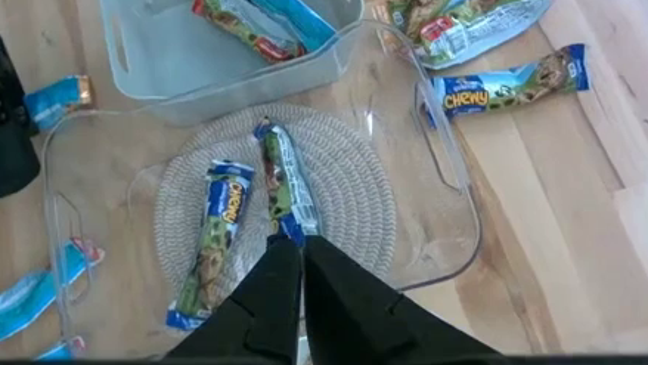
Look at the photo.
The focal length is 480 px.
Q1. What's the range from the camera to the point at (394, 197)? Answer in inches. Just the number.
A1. 15.6

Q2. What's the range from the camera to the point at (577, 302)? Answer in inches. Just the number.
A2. 14.7

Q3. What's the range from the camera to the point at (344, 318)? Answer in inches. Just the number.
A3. 3.0

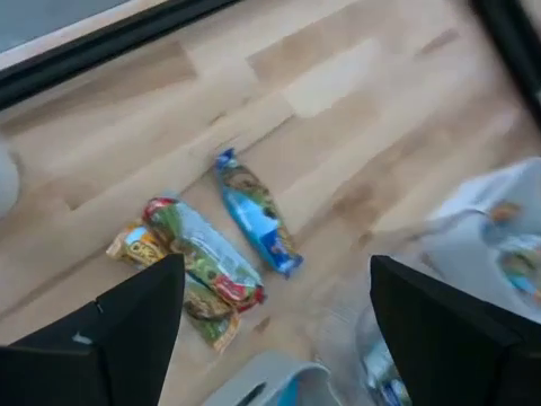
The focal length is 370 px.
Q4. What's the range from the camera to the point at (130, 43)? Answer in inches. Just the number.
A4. 12.4

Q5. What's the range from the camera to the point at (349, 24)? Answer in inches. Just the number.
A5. 16.7

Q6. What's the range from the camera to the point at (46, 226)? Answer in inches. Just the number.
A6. 10.9

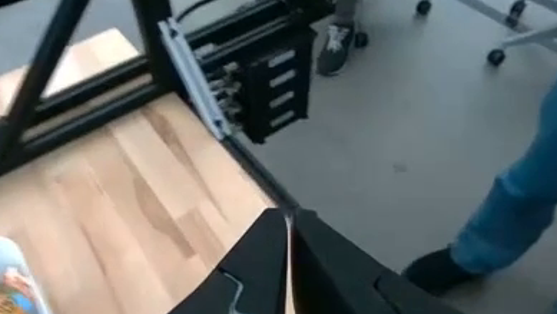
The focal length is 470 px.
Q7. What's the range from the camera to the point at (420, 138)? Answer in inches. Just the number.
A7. 65.5

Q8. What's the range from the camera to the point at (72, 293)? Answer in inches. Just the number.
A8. 16.9

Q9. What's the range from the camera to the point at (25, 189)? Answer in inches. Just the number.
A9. 19.8

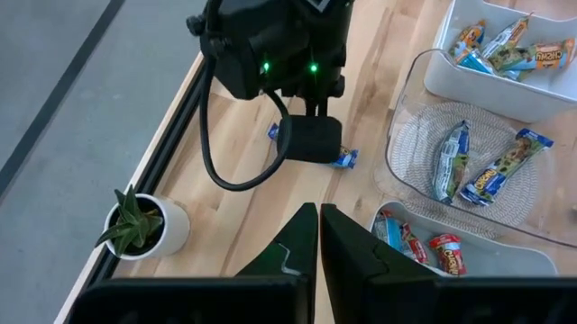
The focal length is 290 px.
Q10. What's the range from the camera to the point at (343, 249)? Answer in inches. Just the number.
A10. 2.8

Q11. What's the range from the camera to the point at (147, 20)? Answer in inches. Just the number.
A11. 59.8

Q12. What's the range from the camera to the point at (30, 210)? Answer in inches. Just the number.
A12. 50.4

